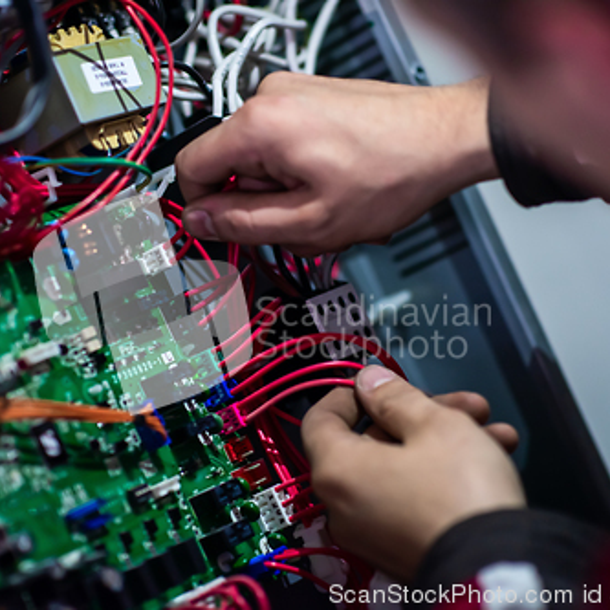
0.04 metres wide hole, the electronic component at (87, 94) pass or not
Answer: nope
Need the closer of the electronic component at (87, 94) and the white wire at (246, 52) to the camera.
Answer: The electronic component, it seems.
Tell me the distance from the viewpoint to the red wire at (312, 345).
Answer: 34.4 centimetres or so.
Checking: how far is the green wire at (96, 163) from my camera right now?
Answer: The green wire at (96, 163) sits about 31.2 centimetres away.
